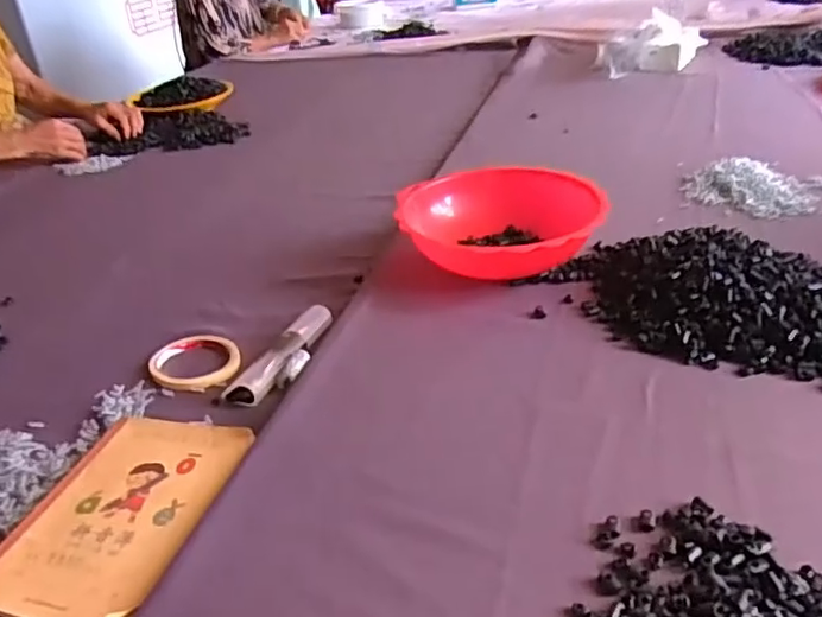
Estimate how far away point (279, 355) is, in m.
0.744
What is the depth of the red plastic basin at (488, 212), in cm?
87.4
